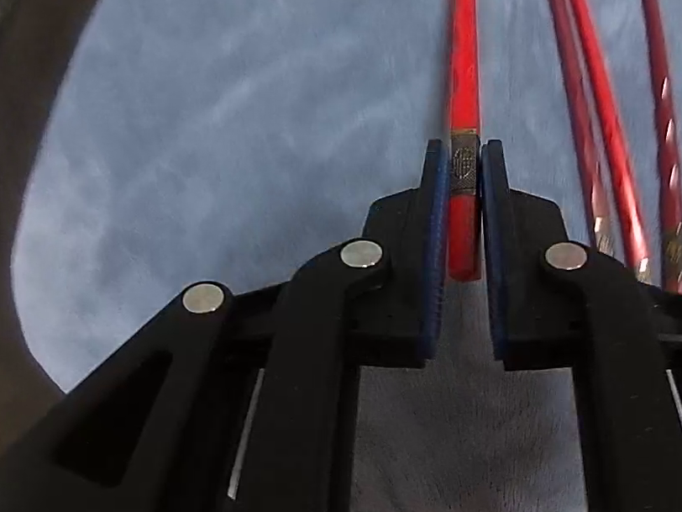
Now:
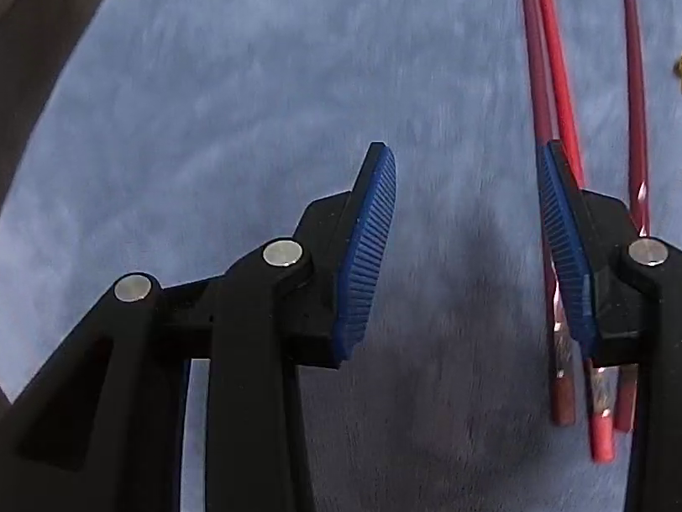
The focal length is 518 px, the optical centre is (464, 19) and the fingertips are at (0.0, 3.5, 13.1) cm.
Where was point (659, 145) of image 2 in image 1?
[677, 47]
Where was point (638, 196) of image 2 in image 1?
[662, 95]
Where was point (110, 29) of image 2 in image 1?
out of view
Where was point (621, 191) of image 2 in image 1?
[645, 93]
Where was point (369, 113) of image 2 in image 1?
[395, 33]
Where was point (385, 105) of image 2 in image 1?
[410, 25]
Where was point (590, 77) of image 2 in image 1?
out of view
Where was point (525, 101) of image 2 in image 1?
[544, 12]
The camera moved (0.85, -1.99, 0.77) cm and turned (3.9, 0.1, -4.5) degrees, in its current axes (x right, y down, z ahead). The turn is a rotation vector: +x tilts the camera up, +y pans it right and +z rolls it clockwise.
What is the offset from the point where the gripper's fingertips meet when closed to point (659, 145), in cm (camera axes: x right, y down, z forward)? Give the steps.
Same point in image 1: (677, 47)
Lens distortion: too large to triangulate
Depth: about 20.6 cm
Right of the camera: about 8.4 cm
Down from the camera: about 5.4 cm
Offset = (right, down, depth) - fingertips = (8.4, 5.4, 20.6) - (0.0, 3.5, 13.1) = (8.4, 1.9, 7.5) cm
Between the fingers? no
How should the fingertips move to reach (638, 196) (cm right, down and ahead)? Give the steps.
Same point in image 1: (662, 95)
Lens distortion: too large to triangulate
Depth: about 18.9 cm
Right of the camera: about 6.9 cm
Down from the camera: about 7.0 cm
Offset = (right, down, depth) - fingertips = (6.9, 7.0, 18.9) - (0.0, 3.5, 13.1) = (6.9, 3.5, 5.8) cm
Between the fingers? no
